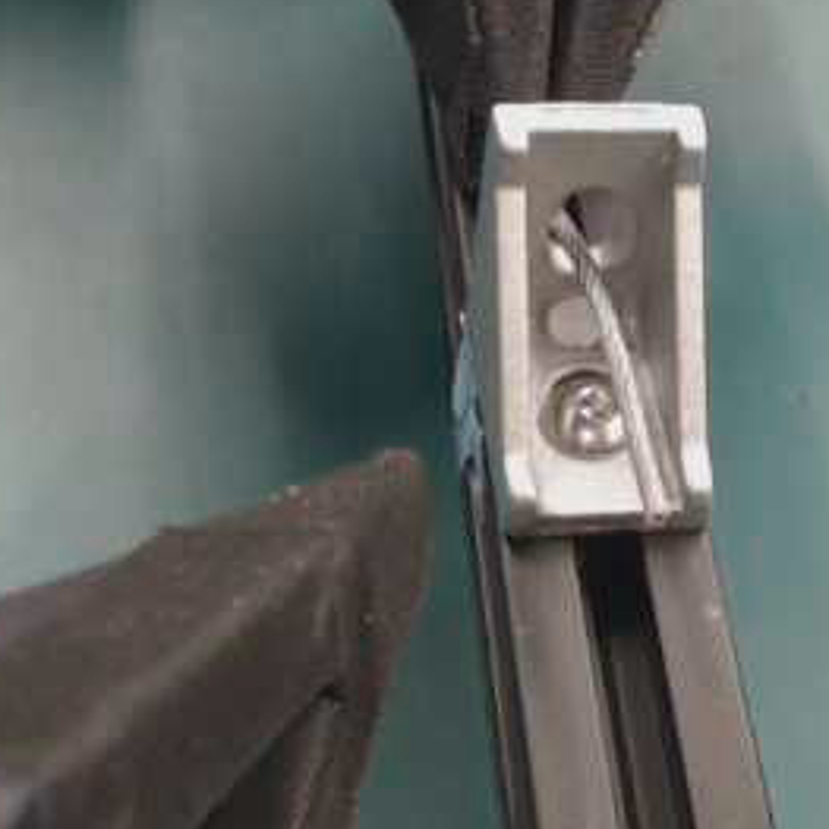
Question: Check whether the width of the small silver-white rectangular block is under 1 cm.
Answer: No

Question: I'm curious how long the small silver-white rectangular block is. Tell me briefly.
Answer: Taking its longest dimension, the small silver-white rectangular block measures about 3.8 cm.

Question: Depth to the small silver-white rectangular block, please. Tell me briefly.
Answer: The camera is separated from the small silver-white rectangular block by 18.2 cm.

